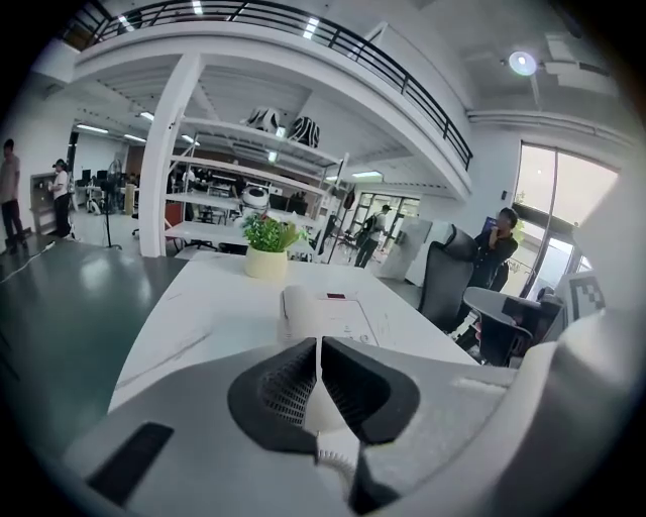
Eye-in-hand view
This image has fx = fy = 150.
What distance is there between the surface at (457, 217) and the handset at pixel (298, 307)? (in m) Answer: 4.16 m
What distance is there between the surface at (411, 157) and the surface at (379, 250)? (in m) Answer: 3.01 m
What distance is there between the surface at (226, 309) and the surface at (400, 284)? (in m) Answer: 3.67 m
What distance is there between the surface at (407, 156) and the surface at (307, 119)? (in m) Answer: 1.87 m
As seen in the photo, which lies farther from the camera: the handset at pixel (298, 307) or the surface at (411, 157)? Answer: The surface at (411, 157)
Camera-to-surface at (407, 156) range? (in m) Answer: 2.15 m
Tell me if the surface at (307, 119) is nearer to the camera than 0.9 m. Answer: No
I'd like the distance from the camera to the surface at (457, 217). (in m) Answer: 2.73 m
